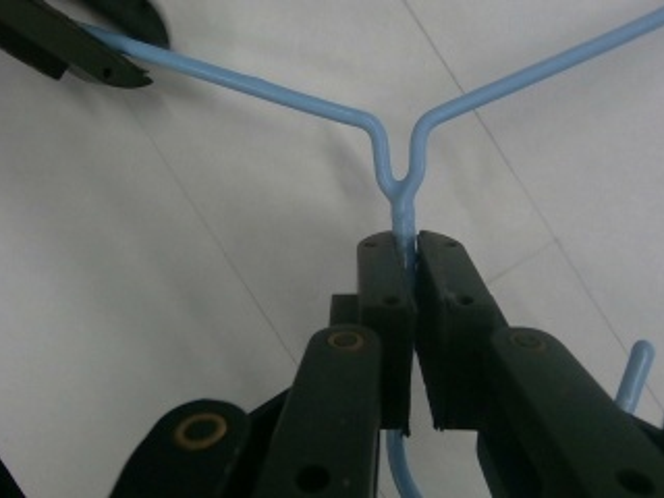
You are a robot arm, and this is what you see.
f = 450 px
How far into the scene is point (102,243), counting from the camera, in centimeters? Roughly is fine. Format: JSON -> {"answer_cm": 15}
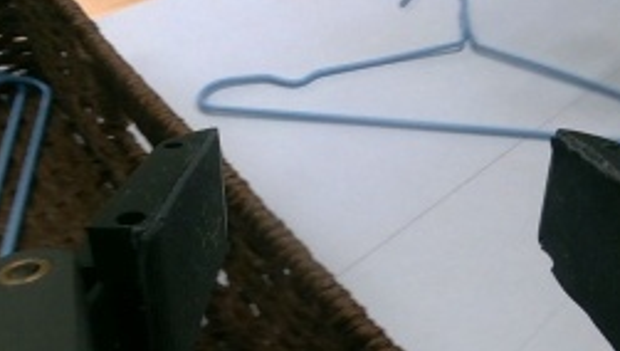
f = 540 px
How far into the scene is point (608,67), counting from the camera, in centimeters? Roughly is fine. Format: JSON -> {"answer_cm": 42}
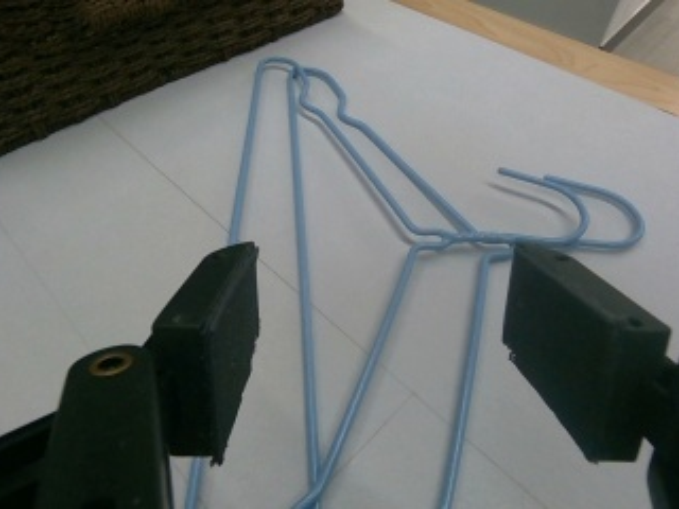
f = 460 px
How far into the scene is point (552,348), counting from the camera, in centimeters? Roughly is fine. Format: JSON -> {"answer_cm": 9}
